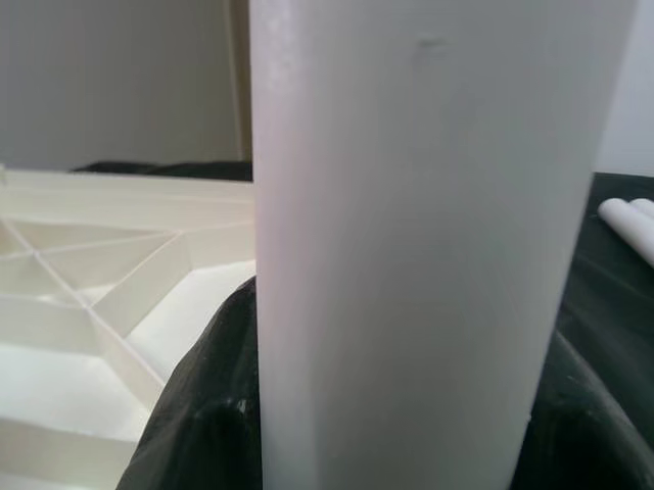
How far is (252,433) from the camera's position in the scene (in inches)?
2.22

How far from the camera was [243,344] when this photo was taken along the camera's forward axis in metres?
0.063

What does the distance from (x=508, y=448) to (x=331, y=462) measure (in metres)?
0.025

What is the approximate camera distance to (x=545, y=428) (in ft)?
0.188

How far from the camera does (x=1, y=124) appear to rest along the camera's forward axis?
0.785 metres

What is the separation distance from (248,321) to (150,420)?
0.78 inches

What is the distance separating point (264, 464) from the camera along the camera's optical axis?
2.37 inches

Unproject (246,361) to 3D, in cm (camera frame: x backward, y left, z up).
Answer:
(-6.0, 1.2, -1.8)

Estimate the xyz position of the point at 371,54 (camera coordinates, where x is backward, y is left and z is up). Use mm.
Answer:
(-46, -5, 21)

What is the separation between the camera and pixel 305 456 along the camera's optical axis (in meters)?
0.057

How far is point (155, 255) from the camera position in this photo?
0.231 meters

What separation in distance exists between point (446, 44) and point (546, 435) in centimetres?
5.3

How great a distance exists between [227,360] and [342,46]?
0.149ft

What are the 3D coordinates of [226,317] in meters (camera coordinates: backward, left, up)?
(-0.068, 0.017, -0.013)

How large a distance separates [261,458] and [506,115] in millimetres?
56

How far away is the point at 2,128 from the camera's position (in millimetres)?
787

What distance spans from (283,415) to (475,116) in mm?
46

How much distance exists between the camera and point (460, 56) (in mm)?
44
